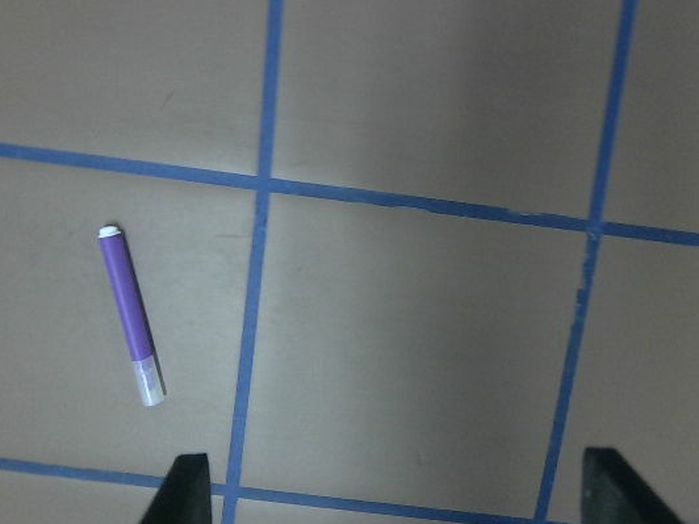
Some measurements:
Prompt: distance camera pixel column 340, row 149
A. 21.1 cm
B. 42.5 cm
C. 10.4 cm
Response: B

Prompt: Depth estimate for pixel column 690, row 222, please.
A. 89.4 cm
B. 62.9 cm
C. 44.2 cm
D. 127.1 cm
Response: C

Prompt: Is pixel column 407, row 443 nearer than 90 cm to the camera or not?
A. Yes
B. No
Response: A

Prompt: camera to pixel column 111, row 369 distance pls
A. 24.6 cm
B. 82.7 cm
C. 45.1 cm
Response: C

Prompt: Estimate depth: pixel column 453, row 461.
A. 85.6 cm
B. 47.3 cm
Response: B

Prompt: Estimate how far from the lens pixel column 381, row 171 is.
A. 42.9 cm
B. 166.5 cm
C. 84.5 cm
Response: A

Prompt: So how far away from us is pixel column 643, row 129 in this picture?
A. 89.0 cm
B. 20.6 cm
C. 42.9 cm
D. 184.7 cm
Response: C

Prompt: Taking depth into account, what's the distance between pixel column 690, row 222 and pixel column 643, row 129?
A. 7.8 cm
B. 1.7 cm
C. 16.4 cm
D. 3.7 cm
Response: A

